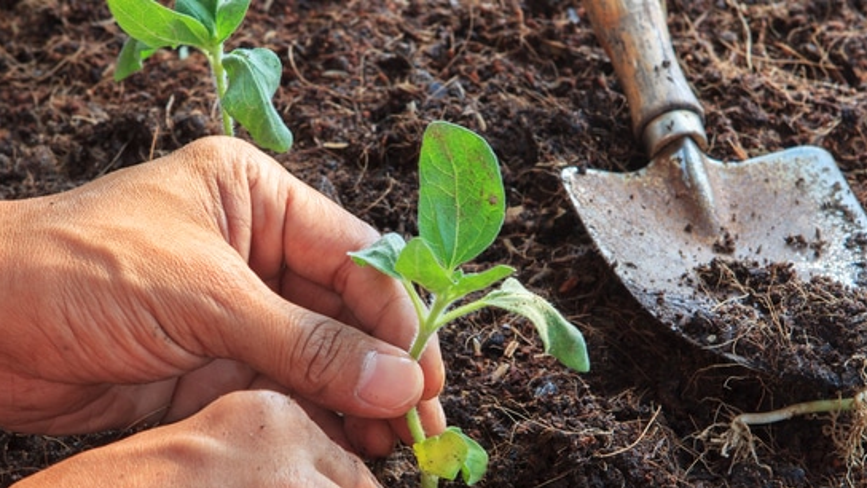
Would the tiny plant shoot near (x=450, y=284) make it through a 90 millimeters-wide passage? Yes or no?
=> Yes.
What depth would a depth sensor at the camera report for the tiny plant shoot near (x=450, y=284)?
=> 406 millimeters.
